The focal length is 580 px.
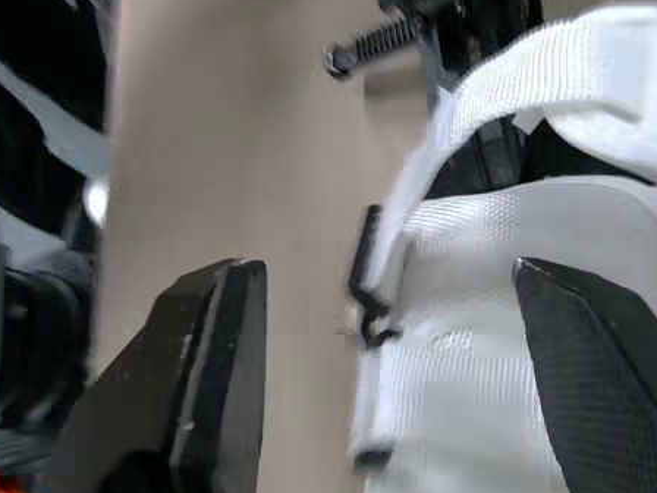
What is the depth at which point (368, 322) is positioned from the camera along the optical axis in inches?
5.70

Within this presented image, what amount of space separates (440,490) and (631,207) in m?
0.079

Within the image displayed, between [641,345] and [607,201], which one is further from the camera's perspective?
[607,201]

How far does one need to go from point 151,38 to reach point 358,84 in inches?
4.56

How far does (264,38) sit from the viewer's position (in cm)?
24.9

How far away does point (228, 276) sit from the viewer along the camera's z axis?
0.274 ft

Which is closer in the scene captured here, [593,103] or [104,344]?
[593,103]

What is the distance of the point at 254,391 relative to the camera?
81 millimetres

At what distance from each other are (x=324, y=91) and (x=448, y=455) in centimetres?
15.0

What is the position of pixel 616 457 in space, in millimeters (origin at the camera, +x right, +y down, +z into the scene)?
(35, 25, 69)

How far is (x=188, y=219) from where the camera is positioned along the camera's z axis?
0.237 meters

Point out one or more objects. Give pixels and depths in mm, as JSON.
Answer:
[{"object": "fastened white strap", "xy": [597, 84], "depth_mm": 102}]

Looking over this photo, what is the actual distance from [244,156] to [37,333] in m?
0.177

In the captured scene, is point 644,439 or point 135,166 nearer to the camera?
point 644,439

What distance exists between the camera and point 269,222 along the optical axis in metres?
0.225

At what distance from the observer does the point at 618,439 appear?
69mm

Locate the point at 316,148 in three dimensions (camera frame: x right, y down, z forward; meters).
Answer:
(-0.005, -0.039, 0.226)

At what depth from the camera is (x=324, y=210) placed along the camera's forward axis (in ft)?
0.715
